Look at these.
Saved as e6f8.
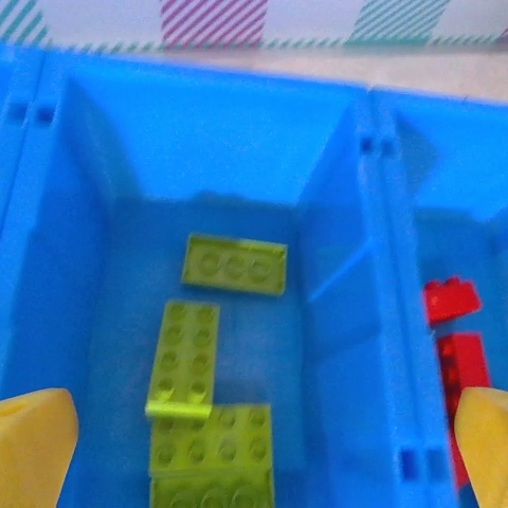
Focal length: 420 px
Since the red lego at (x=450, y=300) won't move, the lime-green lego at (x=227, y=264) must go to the right in the image to meet it.
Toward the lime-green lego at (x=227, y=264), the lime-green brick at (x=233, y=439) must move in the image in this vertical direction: up.
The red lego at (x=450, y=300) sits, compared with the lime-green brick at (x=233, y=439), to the right in the photo.
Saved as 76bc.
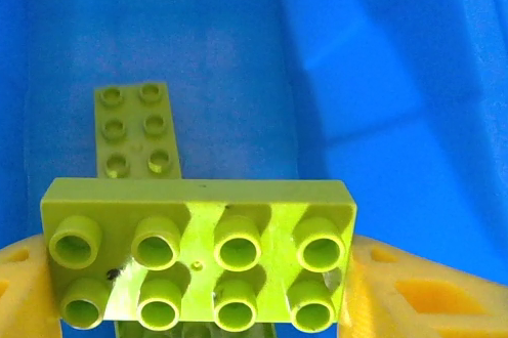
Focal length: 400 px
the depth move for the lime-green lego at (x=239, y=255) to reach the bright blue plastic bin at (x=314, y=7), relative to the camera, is farther
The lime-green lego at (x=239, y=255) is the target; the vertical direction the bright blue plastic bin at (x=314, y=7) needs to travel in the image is down.
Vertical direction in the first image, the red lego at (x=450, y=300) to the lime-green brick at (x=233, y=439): down.
